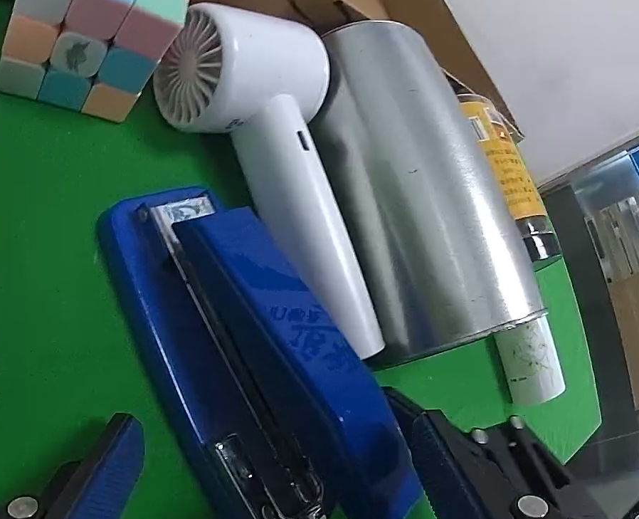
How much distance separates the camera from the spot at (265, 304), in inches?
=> 5.1
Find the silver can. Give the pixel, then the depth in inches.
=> (418, 191), 7.2 in
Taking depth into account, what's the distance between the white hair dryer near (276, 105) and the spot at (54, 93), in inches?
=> 3.6
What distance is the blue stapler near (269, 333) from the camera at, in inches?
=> 4.9
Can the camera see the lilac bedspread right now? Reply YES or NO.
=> NO.
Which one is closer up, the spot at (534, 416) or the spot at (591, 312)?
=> spot at (534, 416)
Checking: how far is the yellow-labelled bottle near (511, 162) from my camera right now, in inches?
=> 10.2
